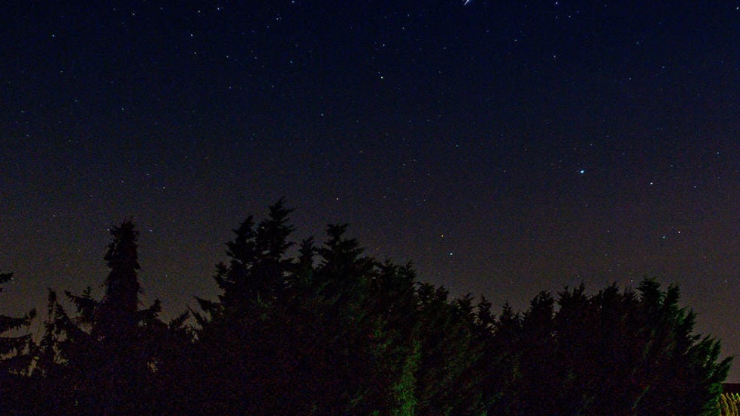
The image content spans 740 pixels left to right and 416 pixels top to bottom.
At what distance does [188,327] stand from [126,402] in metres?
2.82

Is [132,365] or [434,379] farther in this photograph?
[434,379]

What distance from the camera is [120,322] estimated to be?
50058 millimetres

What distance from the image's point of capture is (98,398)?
20495 mm

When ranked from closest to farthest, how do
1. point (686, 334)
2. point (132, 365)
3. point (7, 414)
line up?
point (132, 365)
point (7, 414)
point (686, 334)

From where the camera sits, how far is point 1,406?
28.6 m

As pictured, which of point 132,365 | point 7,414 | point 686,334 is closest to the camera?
point 132,365

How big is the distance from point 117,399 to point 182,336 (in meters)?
4.93

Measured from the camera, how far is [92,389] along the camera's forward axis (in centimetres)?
2132

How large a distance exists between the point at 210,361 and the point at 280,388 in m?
1.15

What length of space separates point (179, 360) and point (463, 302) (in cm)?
2377

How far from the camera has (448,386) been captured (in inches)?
1186

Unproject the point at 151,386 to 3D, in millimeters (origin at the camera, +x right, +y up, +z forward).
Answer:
(-3284, -2737, 15460)

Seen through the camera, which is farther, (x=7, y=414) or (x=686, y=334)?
(x=686, y=334)

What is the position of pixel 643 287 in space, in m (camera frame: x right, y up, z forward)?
(10.94, -3.22, 37.42)

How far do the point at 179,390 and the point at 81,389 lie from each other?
34.8 ft

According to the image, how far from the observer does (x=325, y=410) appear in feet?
43.3

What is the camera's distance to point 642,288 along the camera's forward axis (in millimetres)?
37391

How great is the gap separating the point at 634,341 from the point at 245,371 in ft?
74.4

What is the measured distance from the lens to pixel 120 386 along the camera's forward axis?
1879cm

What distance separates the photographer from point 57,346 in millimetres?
39981

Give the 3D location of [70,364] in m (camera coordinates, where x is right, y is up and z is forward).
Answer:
(-9.99, -5.28, 34.56)

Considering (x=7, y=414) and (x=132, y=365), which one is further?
(x=7, y=414)
